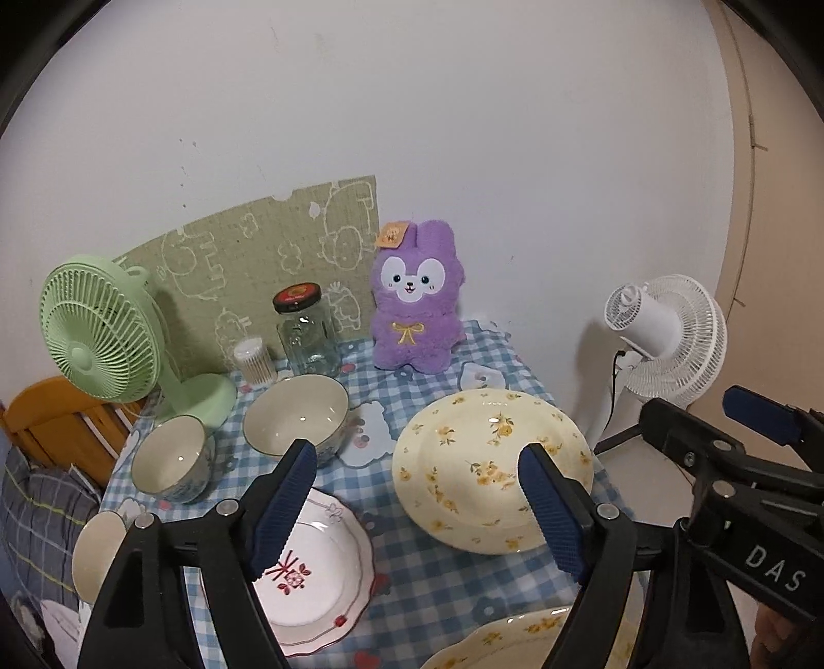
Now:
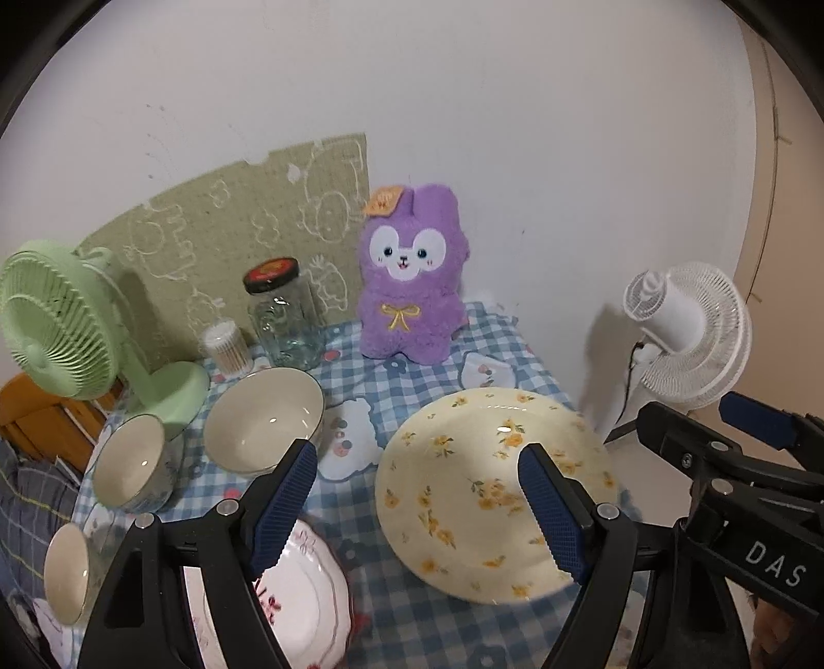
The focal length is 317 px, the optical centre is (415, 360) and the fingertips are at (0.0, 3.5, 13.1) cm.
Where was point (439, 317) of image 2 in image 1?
[440, 333]
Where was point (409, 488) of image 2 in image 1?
[419, 468]
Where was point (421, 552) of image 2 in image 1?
[430, 514]
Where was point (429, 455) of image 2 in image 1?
[435, 442]
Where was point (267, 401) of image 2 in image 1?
[298, 403]
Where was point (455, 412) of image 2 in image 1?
[454, 409]
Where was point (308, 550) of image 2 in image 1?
[336, 519]
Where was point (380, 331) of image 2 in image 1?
[391, 345]
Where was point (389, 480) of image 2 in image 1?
[402, 461]
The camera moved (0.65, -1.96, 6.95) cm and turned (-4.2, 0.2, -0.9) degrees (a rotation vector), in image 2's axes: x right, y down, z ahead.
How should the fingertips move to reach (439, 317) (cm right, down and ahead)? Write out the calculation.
Same point in image 1: (440, 333)
Lens distortion: small
With the camera's turn undone = (440, 333) rotated by (4.2, -0.2, 0.9) degrees = (440, 310)
Disparity in y = 310 - 317 = -7 px, too small to triangulate
Estimated depth ≈ 36.5 cm
Right of the camera = (x - centre x) · depth / focal length = (439 - 415) · 36.5 / 317 = 2.8 cm
Down from the camera = (y - centre y) · depth / focal length = (317 - 360) · 36.5 / 317 = -5.0 cm
From the fingertips = (right, down, depth) - fingertips = (2.8, -5.0, 36.5) - (0.0, 3.5, 13.1) = (2.8, -8.5, 23.4) cm
If I closed now, would that point be between the fingertips? no
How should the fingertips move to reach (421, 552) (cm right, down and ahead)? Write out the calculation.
Same point in image 1: (430, 514)
Lens distortion: too large to triangulate
Estimated depth ≈ 19.5 cm
Right of the camera ≈ 0.4 cm
Down from the camera ≈ 13.6 cm
From the fingertips = (right, down, depth) - fingertips = (0.4, 13.6, 19.5) - (0.0, 3.5, 13.1) = (0.4, 10.1, 6.4) cm
If I closed now, would that point be between the fingertips? no
